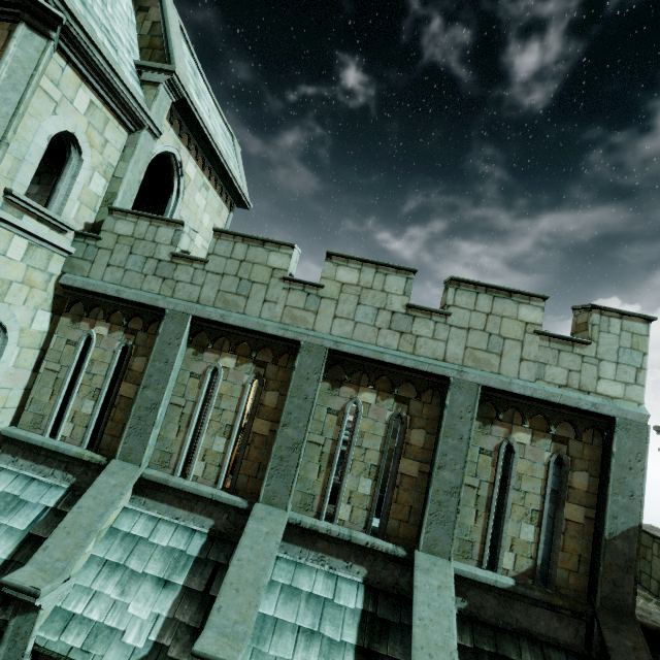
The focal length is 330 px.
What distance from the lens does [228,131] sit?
594 inches

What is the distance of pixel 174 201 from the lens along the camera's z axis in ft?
37.8

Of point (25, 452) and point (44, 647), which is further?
point (25, 452)

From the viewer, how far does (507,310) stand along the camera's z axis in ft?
22.9

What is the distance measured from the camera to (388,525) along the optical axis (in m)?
6.57

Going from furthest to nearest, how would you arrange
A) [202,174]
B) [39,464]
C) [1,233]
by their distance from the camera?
[202,174] → [39,464] → [1,233]

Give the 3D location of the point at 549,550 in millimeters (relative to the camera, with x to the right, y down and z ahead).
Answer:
(4218, 4238, 6352)

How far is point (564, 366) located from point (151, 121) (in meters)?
11.8

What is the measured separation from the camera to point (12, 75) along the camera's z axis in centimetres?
614

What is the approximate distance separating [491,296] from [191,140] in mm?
11023

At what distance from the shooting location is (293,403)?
272 inches

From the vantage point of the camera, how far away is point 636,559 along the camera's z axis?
5.94 meters

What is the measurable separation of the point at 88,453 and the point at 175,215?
26.3 feet

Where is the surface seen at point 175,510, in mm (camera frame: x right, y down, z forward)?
(-3201, 3758, 6852)

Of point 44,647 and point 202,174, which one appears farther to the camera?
point 202,174

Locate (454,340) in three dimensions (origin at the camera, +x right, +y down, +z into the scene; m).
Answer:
(2.62, 0.23, 6.95)

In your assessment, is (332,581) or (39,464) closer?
(332,581)

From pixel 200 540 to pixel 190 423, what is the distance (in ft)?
7.52

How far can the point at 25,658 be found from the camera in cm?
515

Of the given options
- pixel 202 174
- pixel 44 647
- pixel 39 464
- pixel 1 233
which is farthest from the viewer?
pixel 202 174

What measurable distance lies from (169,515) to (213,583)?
1653 mm

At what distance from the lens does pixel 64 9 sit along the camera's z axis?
6.31 metres

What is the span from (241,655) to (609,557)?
6496mm
